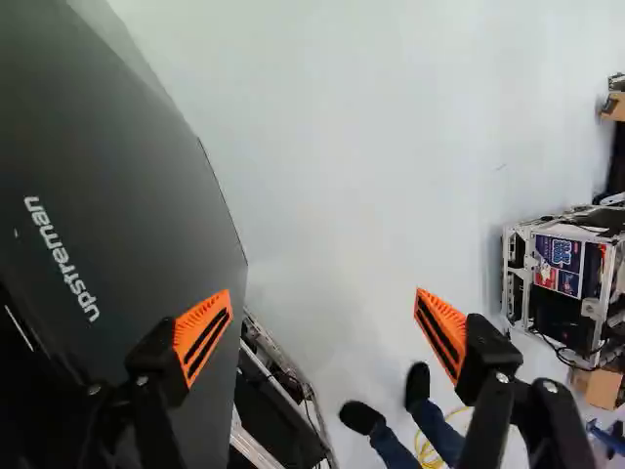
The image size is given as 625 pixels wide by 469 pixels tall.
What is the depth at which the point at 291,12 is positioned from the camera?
29.85 inches

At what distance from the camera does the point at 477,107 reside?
1.018 m

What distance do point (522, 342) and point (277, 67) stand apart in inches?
75.65

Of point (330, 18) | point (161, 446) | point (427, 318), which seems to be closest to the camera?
point (161, 446)

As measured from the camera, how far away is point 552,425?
0.280ft

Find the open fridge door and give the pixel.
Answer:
(128, 187)

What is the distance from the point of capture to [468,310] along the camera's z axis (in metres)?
1.243

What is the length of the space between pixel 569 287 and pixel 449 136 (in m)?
0.788

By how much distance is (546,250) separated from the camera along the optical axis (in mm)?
971

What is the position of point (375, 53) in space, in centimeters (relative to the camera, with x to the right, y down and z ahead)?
(20.0, -71.6, 85.7)

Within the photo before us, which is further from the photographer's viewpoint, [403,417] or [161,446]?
[403,417]

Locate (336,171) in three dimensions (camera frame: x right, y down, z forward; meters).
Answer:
(0.057, -0.285, 0.902)

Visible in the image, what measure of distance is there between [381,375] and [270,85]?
133.4 centimetres

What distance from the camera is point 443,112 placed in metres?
0.980

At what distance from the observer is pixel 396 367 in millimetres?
1176

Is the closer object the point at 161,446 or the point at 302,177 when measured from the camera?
the point at 161,446

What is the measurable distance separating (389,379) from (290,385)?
55.0 cm

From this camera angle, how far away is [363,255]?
3.295 ft
